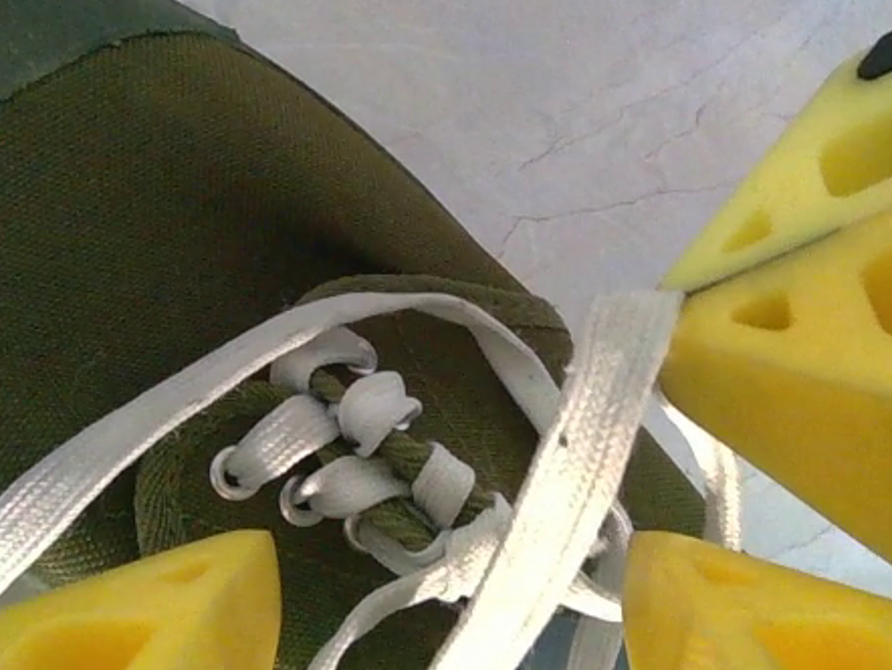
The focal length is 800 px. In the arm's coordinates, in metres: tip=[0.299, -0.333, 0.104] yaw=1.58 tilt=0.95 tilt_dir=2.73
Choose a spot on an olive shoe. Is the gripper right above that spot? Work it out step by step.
Olive shoe: pixel (97, 255)
Where the gripper would land: (453, 576)
Gap right in the picture ≈ -0.041 m
Gap up in the picture ≈ 0.048 m
Picture right, in the arm's axes = (cos(yaw), sin(yaw)) = (cos(1.58), sin(1.58)) = (-0.009, 1.000)
Picture up, in the arm's axes = (-sin(yaw), cos(yaw)) = (-1.000, -0.009)
Move = gap right × picture right + gap up × picture up = -0.041 × (-0.009, 1.000) + 0.048 × (-1.000, -0.009) = (-0.048, -0.041) m
New position = tip + move = (0.299, -0.333) + (-0.048, -0.041) = (0.251, -0.374) m
Distance to move = √((-0.048)² + (-0.041)²) = 0.063 m
Lined up (within 0.02 m)? 0.063 ≥ 0.02, so no
